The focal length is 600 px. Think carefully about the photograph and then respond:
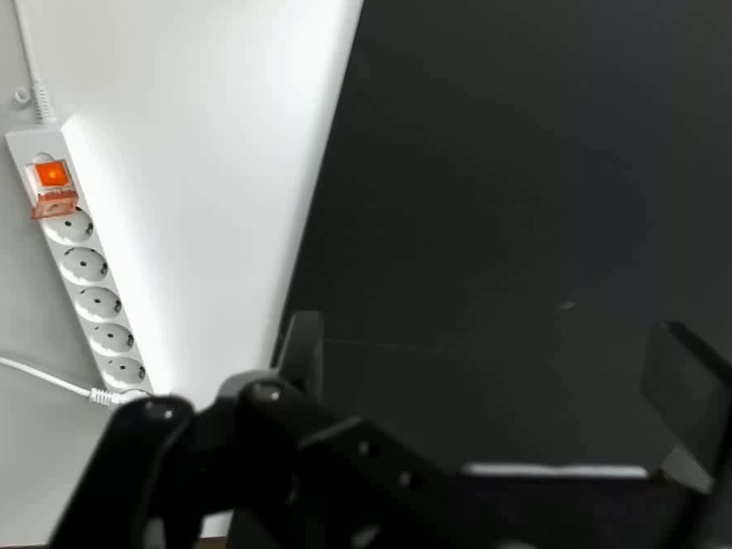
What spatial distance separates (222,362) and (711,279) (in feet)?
1.990

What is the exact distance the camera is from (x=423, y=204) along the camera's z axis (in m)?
0.623

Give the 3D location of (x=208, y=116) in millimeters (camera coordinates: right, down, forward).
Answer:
(-141, -142, 541)

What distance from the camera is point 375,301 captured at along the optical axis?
2.216ft

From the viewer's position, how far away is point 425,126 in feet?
1.905

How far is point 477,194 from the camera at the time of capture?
62.8 cm

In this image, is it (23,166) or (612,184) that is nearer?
(23,166)

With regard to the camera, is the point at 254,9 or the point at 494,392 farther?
the point at 494,392

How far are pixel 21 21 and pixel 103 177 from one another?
137mm

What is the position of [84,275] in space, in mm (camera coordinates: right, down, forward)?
(-264, 1, 568)

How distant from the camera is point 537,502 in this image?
89mm

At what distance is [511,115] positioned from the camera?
1.934 ft

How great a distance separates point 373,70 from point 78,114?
0.260 meters

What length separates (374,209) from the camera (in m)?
0.616

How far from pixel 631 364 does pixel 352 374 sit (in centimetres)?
38.0

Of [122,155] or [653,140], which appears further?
[653,140]

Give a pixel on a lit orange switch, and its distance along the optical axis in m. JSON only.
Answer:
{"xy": [53, 174], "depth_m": 0.514}

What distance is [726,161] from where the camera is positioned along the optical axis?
0.662 meters
